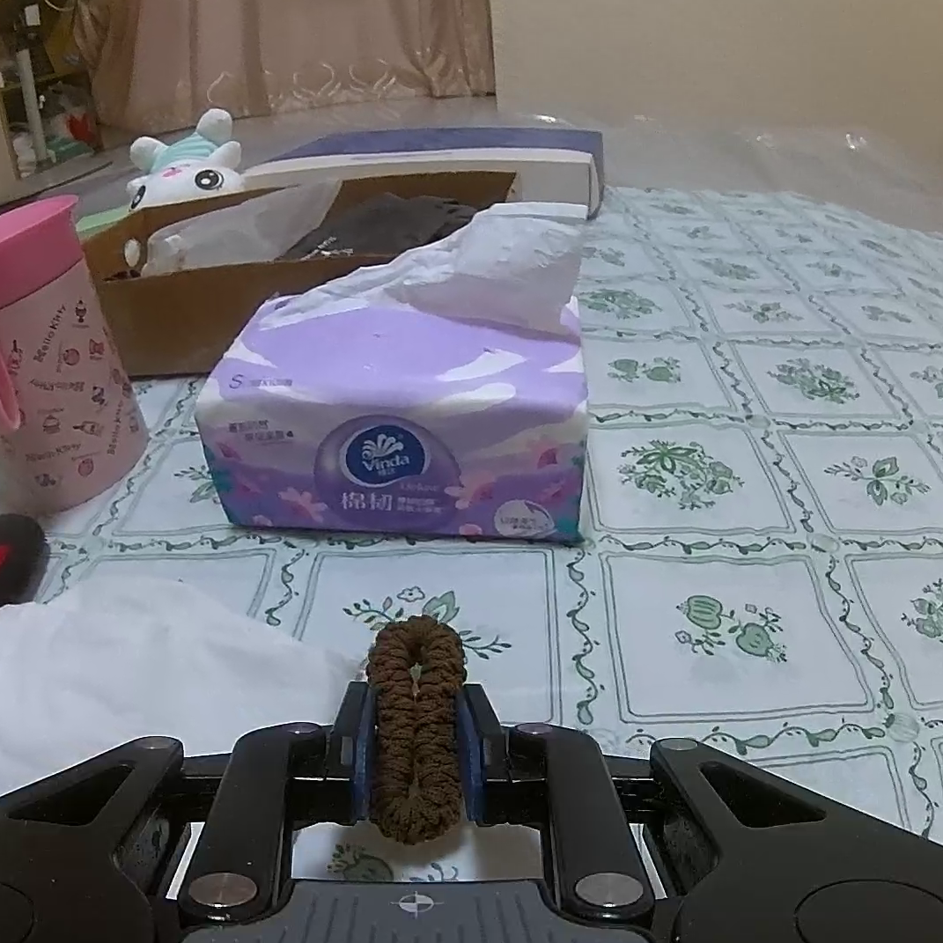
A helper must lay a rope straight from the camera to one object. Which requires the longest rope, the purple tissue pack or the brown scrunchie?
the purple tissue pack

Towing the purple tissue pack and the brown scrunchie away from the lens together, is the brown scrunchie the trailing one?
yes

